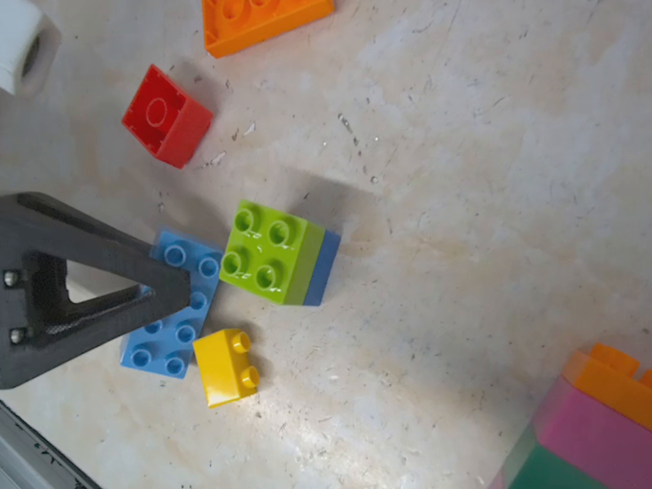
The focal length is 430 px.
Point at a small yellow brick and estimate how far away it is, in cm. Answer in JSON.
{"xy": [226, 366], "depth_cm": 19.8}
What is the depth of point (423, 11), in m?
0.17
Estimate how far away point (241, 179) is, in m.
0.21
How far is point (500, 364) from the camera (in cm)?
16.1
